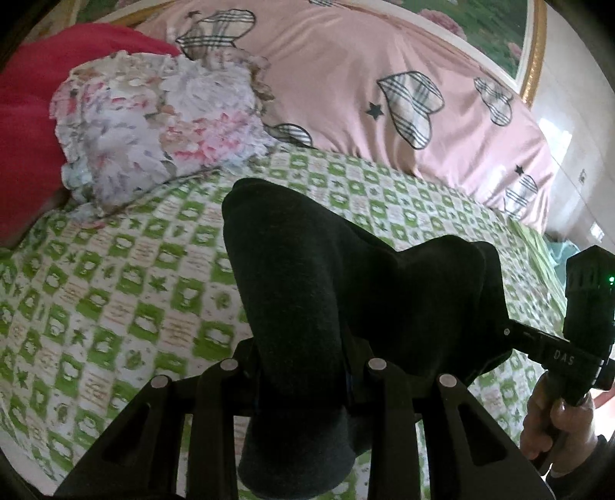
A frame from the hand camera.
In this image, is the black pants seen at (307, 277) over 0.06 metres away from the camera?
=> yes
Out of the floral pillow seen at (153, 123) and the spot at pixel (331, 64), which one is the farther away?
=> the spot at pixel (331, 64)
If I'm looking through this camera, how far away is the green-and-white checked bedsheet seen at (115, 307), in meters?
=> ~0.204 metres
